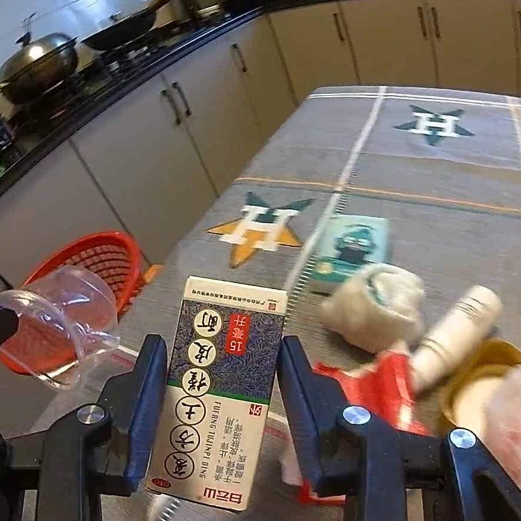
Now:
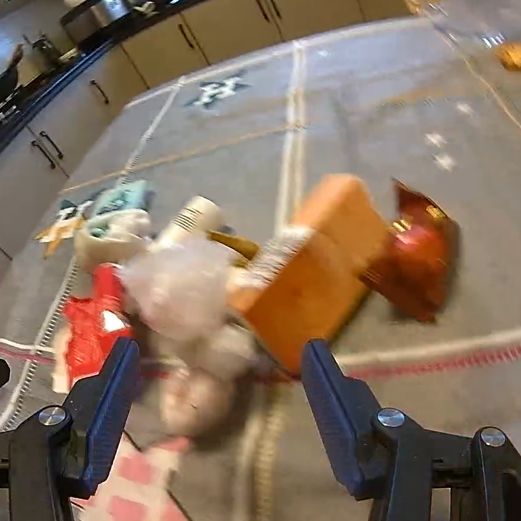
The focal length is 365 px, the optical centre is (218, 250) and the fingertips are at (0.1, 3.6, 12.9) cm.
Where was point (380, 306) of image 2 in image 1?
out of view
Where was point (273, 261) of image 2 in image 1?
out of view
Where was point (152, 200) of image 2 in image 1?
[393, 249]
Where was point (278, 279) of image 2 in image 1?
out of view
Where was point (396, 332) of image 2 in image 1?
out of view
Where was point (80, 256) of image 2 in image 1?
[356, 320]
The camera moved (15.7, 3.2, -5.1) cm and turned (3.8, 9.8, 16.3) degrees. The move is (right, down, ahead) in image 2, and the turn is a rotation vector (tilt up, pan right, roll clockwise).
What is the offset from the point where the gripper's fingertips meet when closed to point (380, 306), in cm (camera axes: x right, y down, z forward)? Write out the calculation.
In image 1: out of view, so can't triangulate
Depth by eye ≈ 18.0 cm
Right of the camera ≈ 8.7 cm
Down from the camera ≈ 3.0 cm
Offset = (right, down, depth) − fingertips = (8.7, 3.0, 18.0) − (0.1, 3.6, 12.9) = (8.6, -0.6, 5.1) cm
If I closed now, would that point be between the fingertips? no
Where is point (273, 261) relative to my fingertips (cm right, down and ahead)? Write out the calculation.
In image 1: out of view, so can't triangulate
Depth by eye ≈ 17.2 cm
Right of the camera = (x − centre x) × depth ÷ focal length = (273 − 218) × 17.2 ÷ 365 = 2.6 cm
Down from the camera = (y − centre y) × depth ÷ focal length = (261 − 250) × 17.2 ÷ 365 = 0.5 cm
Offset = (right, down, depth) − fingertips = (2.6, 0.5, 17.2) − (0.1, 3.6, 12.9) = (2.5, -3.1, 4.3) cm
If I closed now, would that point be between the fingertips? no
